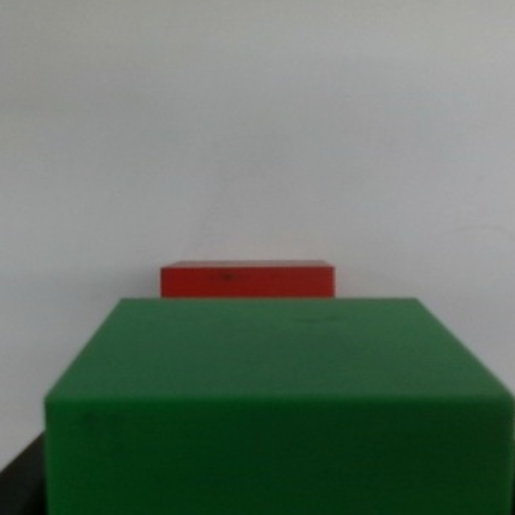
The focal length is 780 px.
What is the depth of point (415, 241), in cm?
25.6
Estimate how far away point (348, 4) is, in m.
0.26
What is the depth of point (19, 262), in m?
0.26
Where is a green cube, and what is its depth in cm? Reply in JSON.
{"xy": [281, 440], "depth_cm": 8.4}
